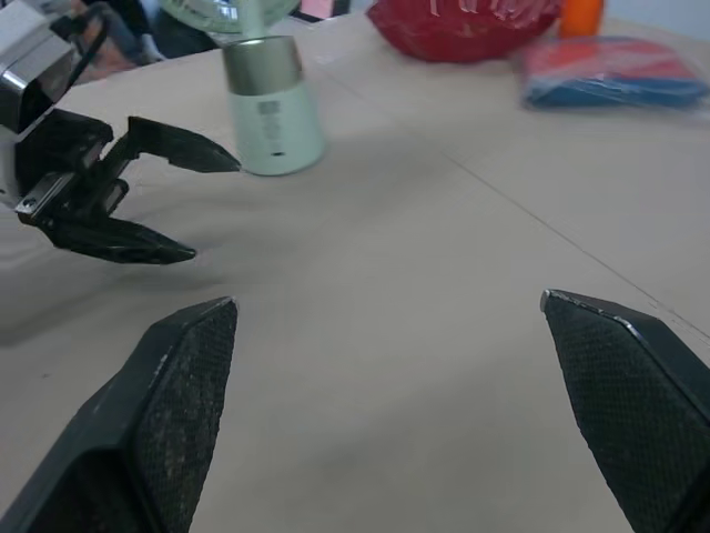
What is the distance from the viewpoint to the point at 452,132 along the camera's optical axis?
1.302 ft

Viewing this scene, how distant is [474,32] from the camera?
485mm

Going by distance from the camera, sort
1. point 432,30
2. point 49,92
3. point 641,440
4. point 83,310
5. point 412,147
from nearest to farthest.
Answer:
point 641,440, point 49,92, point 83,310, point 412,147, point 432,30

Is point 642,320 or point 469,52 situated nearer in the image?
point 642,320

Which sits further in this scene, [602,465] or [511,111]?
[511,111]

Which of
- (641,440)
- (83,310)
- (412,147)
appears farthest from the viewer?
(412,147)

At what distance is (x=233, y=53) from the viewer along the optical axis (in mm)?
330

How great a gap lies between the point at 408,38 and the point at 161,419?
1.827 feet

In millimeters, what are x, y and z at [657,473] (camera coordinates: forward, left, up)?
(64, -44, -29)

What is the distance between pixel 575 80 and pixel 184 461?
0.439m

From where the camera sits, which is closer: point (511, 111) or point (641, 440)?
point (641, 440)

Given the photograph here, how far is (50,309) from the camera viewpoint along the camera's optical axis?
27.4cm

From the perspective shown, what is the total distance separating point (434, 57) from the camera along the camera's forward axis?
1.717ft

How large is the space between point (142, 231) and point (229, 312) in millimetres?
179

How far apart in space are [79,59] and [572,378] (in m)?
0.266

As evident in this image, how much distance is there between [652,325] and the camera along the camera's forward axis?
0.231 feet

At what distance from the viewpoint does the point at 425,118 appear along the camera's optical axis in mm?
422

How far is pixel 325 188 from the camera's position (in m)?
0.348

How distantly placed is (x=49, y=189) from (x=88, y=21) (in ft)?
0.307

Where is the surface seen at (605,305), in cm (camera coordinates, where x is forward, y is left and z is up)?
(8.0, -4.6, -0.6)

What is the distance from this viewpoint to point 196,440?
7.4 cm

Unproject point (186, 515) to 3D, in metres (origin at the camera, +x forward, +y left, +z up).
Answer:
(0.070, 0.027, -0.039)
